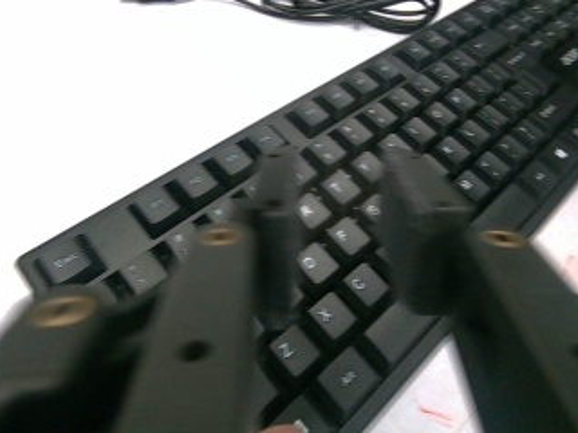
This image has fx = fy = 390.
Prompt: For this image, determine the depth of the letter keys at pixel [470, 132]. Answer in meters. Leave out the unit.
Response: 0.196

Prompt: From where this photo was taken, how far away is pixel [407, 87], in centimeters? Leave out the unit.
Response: 21.0

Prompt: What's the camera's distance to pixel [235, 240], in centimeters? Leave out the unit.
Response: 7.9

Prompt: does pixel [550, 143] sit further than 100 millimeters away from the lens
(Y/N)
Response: Y

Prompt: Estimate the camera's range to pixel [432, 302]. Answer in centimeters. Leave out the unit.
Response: 8.8

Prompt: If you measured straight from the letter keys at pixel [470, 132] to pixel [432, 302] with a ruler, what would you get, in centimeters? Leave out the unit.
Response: 13.9

